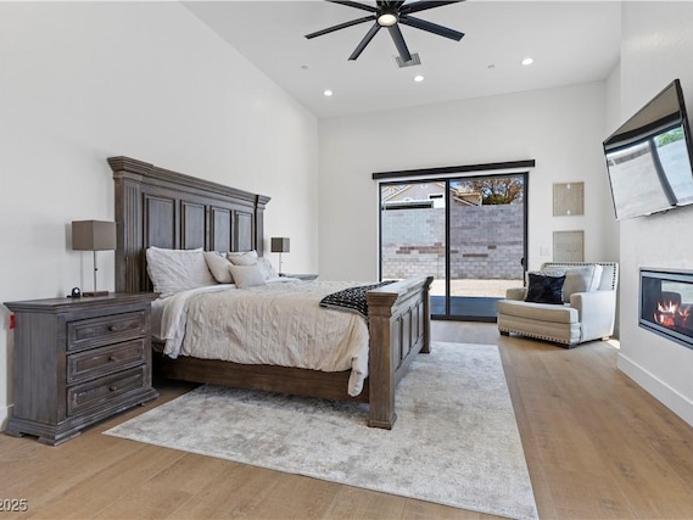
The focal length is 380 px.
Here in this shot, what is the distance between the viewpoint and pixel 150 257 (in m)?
3.27

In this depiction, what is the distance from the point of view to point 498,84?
566cm

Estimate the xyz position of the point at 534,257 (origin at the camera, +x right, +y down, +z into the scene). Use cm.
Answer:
(288, -4, 587)

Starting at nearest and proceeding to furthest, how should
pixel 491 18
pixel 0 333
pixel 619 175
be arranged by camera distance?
pixel 0 333
pixel 619 175
pixel 491 18

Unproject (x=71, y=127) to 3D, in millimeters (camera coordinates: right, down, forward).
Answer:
(-2027, -978, 2834)

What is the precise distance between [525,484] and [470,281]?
4836mm

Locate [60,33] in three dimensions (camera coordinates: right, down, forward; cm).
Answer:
(-205, -162, 275)

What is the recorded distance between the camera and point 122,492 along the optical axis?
5.60ft

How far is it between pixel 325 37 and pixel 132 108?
2.32m

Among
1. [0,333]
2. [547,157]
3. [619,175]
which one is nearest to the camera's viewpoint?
[0,333]

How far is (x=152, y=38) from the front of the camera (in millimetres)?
3567

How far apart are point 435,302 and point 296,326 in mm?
4405

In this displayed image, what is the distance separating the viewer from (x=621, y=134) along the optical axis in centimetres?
320

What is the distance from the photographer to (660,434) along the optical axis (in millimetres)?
2282

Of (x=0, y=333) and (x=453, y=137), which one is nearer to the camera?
(x=0, y=333)

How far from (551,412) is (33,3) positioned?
14.6ft

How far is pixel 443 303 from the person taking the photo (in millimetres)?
6492

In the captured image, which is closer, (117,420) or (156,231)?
(117,420)

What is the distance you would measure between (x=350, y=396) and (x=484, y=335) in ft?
10.6

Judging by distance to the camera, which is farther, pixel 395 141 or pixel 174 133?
pixel 395 141

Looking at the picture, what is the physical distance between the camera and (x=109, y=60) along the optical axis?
10.3 feet

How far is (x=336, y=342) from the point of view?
8.18 feet

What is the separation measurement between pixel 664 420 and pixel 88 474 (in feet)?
11.0
